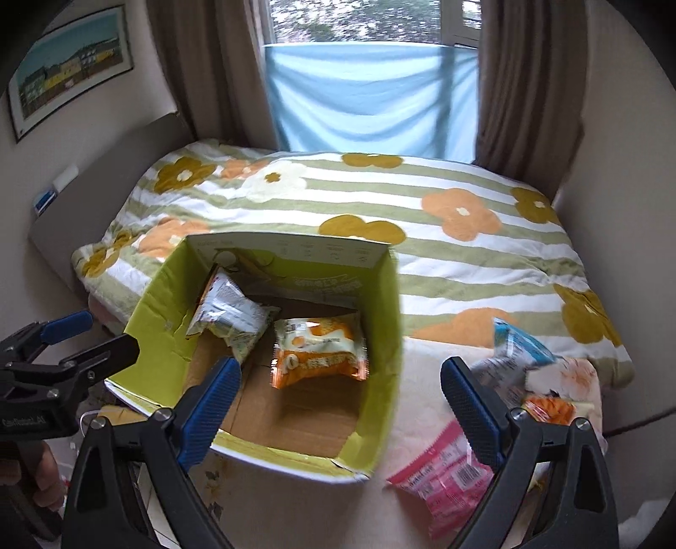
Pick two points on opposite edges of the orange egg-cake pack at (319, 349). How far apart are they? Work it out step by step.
Real size ≈ 10.9 cm
Opposite edges: (273, 354), (364, 345)
Apparent size = √((364 − 273)² + (354 − 345)²) = 91 px
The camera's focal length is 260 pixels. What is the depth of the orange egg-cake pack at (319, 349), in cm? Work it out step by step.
Depth = focal length × real size ÷ apparent size = 260 × 10.9 ÷ 91 = 31.1 cm
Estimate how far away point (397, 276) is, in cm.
26.5
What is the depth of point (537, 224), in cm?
73.6
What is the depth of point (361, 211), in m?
0.825
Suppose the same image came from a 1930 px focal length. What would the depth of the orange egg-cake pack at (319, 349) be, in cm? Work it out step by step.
Depth = focal length × real size ÷ apparent size = 1930 × 10.9 ÷ 91 = 231.2 cm
